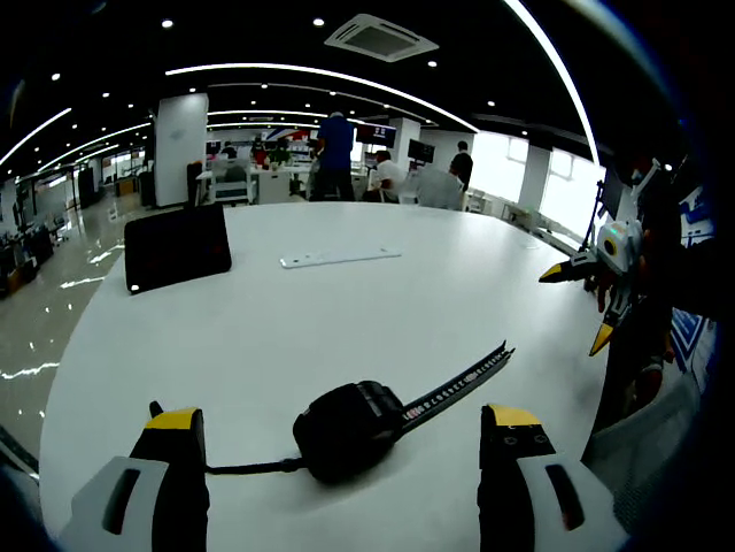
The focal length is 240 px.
1. Camera-wise, the thin black strap at x=247, y=467 or point x=244, y=114, which is closer?
the thin black strap at x=247, y=467
2. How long would a straight line from the thin black strap at x=247, y=467 to point x=548, y=190 be?
approx. 586.4 centimeters
3. What's the camera's distance to point x=214, y=130?
approx. 445.1 centimeters
4. What's the distance between point x=214, y=130 and point x=525, y=242?
approx. 686.6 centimeters
5. closest to cam between point x=456, y=406 and point x=555, y=305?
point x=456, y=406
